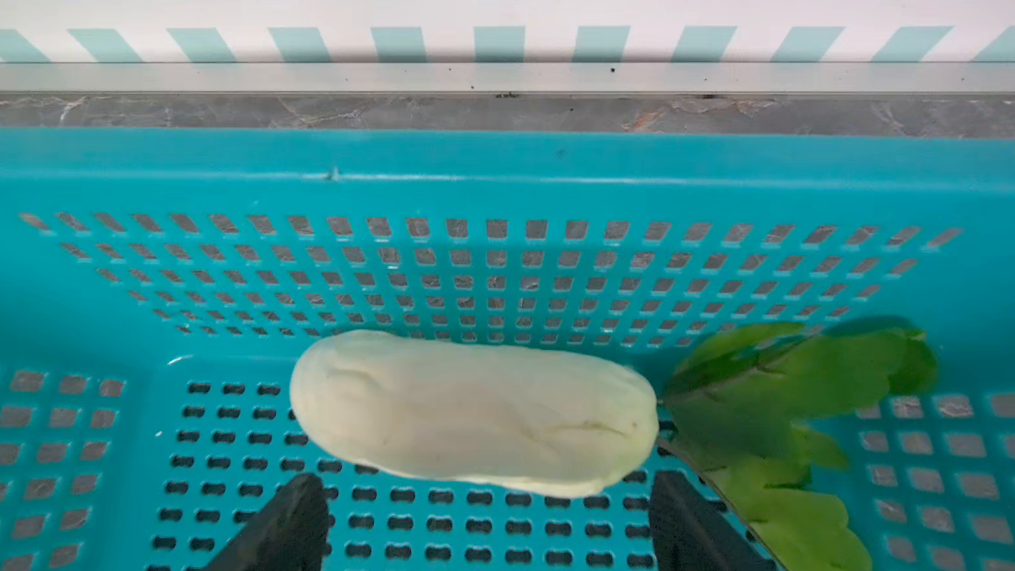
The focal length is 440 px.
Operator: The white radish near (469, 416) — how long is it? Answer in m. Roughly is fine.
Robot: 0.13
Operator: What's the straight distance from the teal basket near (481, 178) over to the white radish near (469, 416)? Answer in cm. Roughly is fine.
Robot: 7
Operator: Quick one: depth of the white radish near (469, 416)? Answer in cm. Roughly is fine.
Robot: 14
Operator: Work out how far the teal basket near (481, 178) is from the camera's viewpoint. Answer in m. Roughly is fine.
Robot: 0.10
